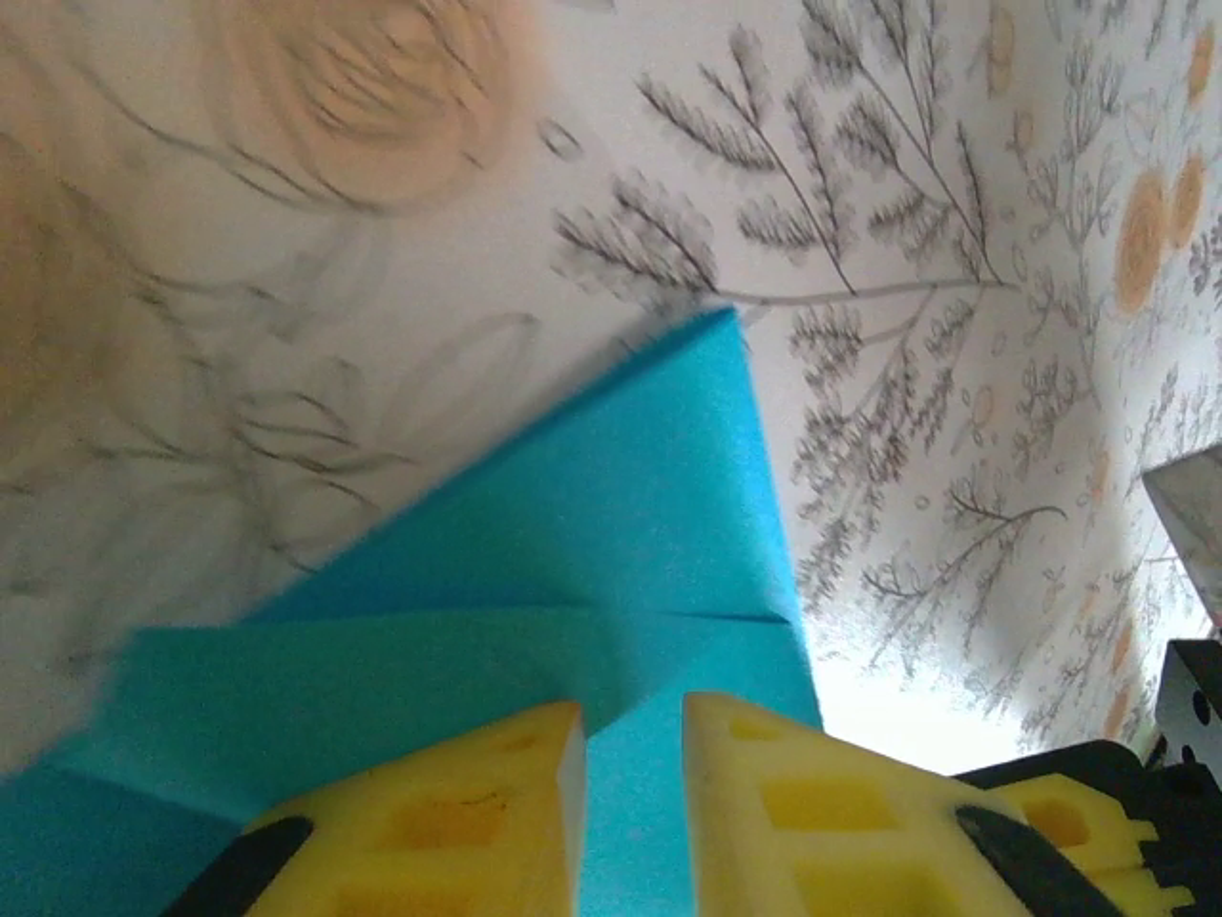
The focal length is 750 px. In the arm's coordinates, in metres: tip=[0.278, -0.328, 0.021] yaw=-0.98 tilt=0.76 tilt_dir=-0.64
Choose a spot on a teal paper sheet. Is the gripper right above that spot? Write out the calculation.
Teal paper sheet: pixel (604, 514)
Going straight down, the gripper lands at: (612, 720)
Error right in the image: about -0.002 m
Error up in the image: about 0.028 m
Image right, in the arm's axes = (cos(yaw), sin(yaw)) = (cos(-0.98), sin(-0.98)) = (0.557, -0.830)
Image up, in the arm's axes = (-sin(yaw), cos(yaw)) = (0.830, 0.557)
Move = error right * image right + error up * image up = -0.002 * (0.557, -0.830) + 0.028 * (0.830, 0.557) = (0.022, 0.017) m
New position = tip + move = (0.278, -0.328) + (0.022, 0.017) = (0.300, -0.311) m
Distance to move = sqrt(0.022^2 + 0.017^2) = 0.028 m
Lined up (within 0.02 m)? 0.028 >= 0.02, so no
